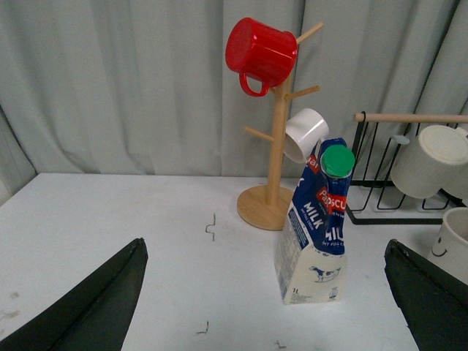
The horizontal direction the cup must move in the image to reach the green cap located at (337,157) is right.
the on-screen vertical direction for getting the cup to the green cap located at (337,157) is down
